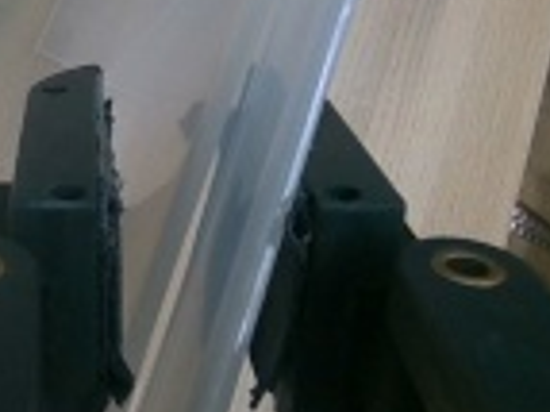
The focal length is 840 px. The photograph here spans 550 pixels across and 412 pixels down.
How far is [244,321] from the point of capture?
3.20 inches

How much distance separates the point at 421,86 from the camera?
20.5 cm

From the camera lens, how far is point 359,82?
198mm

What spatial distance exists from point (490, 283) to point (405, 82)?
0.133 m

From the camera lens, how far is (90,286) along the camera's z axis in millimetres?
71

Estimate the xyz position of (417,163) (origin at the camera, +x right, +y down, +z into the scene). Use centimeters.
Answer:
(3.1, -1.0, 20.1)

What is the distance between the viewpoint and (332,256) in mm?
81

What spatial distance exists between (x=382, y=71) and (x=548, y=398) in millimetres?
146

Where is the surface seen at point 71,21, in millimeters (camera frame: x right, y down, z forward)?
(-43, -39, 170)

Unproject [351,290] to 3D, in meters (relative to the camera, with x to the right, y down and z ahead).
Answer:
(0.007, 0.008, 0.082)

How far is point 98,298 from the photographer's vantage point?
0.073 m

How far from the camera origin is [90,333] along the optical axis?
7.2cm

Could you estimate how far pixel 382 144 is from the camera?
198 millimetres

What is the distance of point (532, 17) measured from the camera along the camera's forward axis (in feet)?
0.727

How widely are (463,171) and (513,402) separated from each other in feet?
0.486
